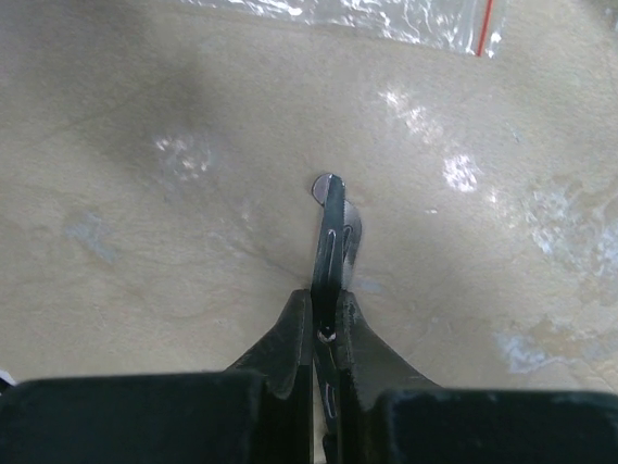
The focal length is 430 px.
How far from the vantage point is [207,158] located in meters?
0.144

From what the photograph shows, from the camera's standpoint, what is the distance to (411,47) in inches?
5.25

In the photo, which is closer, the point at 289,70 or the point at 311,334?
the point at 311,334

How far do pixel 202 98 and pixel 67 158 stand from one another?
50mm

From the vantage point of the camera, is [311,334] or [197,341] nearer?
[311,334]

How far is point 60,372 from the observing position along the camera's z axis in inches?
6.43

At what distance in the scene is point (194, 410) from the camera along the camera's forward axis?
0.105ft

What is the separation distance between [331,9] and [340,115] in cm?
3.1

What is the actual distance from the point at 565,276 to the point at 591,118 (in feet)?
0.177

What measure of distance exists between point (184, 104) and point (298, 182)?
4.4cm

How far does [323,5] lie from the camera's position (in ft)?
0.431

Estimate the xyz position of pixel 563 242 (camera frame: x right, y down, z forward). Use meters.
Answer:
(0.089, 0.004, 0.144)

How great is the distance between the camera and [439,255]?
0.484 ft

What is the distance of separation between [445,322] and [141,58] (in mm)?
135

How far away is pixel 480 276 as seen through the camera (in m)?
0.148

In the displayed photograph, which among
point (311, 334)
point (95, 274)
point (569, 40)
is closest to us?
point (311, 334)

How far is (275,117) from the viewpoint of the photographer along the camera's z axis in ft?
0.459

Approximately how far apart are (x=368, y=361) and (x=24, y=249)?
13.3 cm

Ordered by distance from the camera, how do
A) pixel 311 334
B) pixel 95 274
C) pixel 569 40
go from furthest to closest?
pixel 95 274 → pixel 569 40 → pixel 311 334

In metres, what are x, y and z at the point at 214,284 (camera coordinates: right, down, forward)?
(-0.033, 0.019, 0.153)

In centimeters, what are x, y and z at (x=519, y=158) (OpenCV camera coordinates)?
(7.0, -2.5, 13.9)

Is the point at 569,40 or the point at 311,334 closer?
the point at 311,334

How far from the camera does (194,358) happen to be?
0.525 feet
